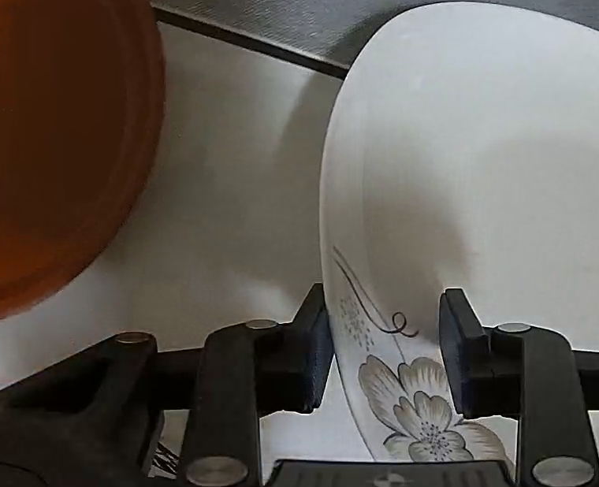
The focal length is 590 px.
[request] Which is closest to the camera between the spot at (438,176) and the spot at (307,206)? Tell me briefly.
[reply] I'd say the spot at (438,176).
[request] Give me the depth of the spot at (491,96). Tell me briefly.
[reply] It's roughly 174 mm from the lens.
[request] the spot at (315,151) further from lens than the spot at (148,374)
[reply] Yes.
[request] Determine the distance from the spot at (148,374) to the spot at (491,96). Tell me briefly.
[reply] Straight line: 134 mm.
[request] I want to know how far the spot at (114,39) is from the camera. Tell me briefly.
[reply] Roughly 187 mm.
